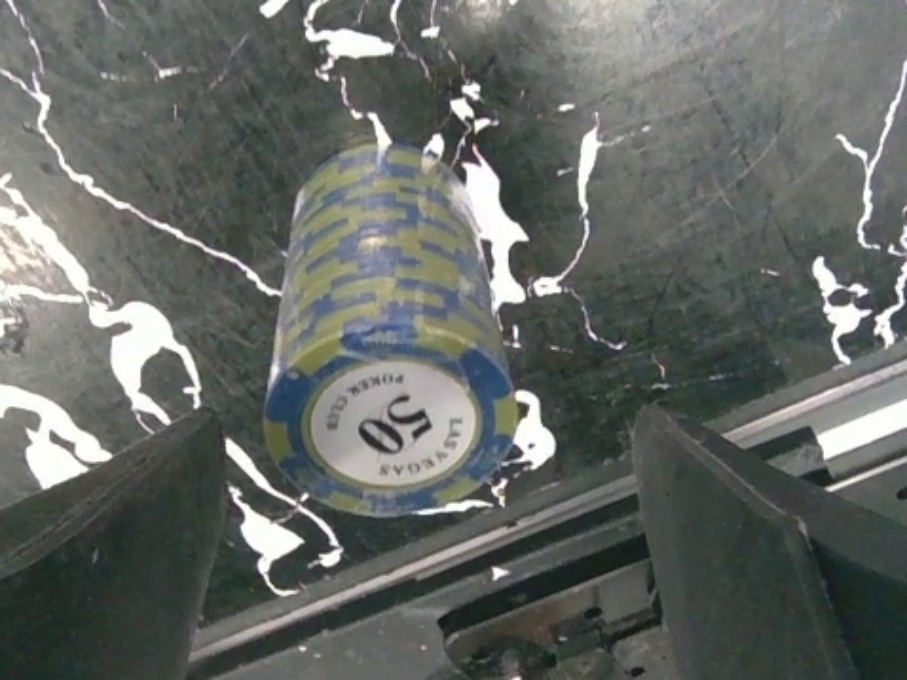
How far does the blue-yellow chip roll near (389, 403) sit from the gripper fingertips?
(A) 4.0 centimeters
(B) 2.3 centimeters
(B)
